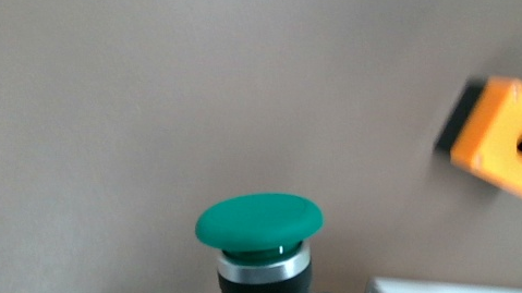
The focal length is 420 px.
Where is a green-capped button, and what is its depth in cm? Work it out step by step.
Pixel: (257, 221)
Opposite edges: (195, 229), (322, 215)
Size in pixels = sqrt((322 - 195)^2 + (229 - 215)^2) = 128 px
Real size ≈ 4.0 cm
Depth = focal length * real size / size in pixels = 420 * 4.0 / 128 = 13.1 cm
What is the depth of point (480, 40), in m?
0.370
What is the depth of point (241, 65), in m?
0.337
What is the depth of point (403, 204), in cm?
40.3
